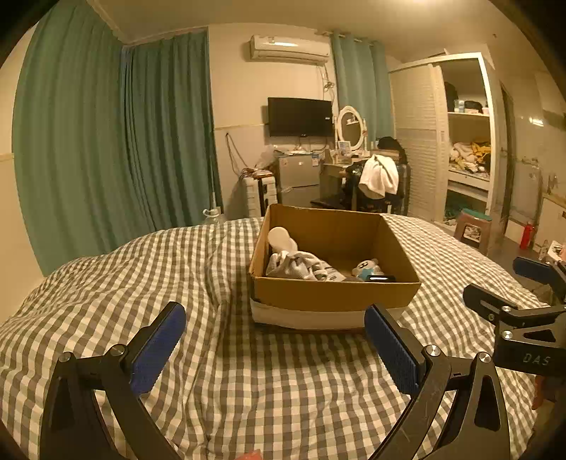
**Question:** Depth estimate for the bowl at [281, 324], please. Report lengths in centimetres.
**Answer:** No bowl in view, so I can't say.

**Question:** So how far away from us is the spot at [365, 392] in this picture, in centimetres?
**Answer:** 19.6 cm

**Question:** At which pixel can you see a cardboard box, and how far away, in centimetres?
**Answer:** [336, 295], 23.6 cm

